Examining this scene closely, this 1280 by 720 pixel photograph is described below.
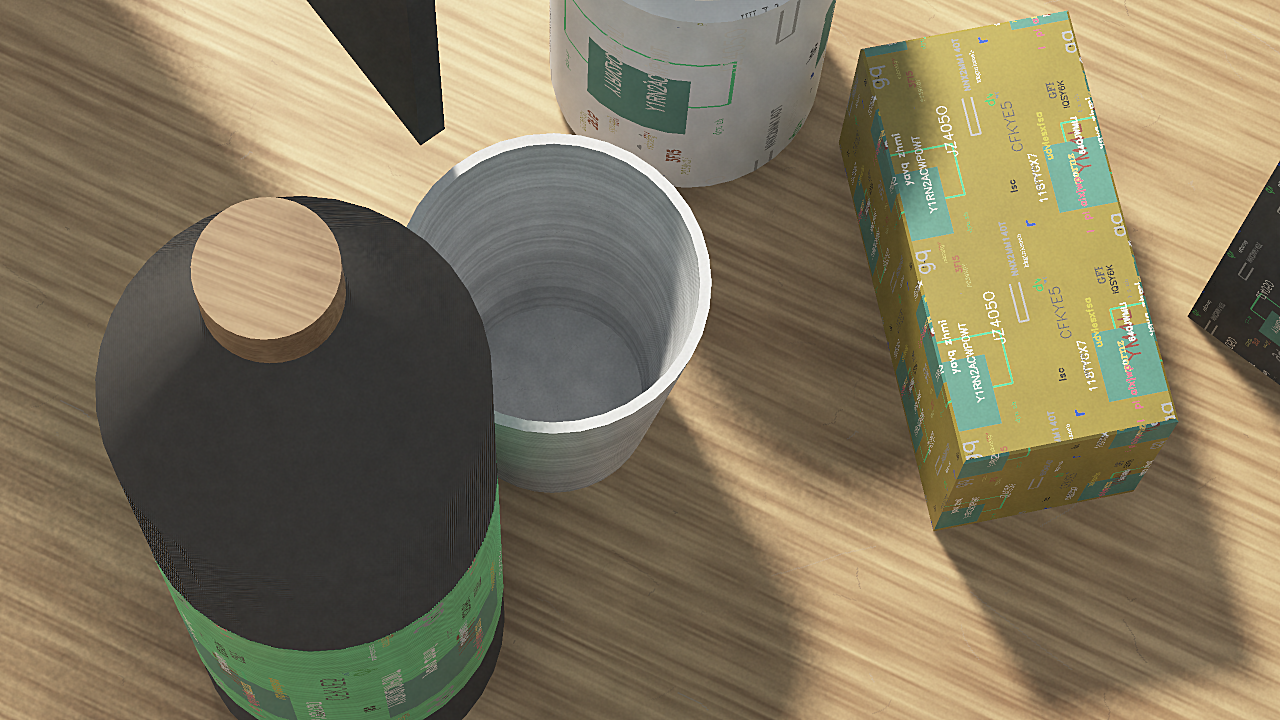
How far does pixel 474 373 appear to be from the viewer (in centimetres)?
73.5

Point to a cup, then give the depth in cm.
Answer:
[572,296], 98.0 cm

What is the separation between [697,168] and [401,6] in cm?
20.1

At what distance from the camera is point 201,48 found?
39.92 inches

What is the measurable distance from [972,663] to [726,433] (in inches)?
3.87

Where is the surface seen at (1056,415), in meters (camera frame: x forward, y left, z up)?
(0.908, -0.113, -0.015)

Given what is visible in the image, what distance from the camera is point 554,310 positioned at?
988 millimetres

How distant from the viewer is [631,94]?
0.938m

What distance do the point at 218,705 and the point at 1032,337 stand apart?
9.99 inches

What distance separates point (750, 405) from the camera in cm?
98.5

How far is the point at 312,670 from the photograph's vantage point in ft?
2.699

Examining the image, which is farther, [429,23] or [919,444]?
[919,444]

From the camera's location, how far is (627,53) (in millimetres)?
912

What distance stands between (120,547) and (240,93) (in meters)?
0.145

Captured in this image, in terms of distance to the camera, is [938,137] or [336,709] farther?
[938,137]

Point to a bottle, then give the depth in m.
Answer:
(313, 460), 0.704 m

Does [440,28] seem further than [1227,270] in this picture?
Yes

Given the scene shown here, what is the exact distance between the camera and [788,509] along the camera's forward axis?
976mm

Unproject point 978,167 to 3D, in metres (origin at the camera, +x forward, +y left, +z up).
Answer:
(0.929, -0.094, 0.054)
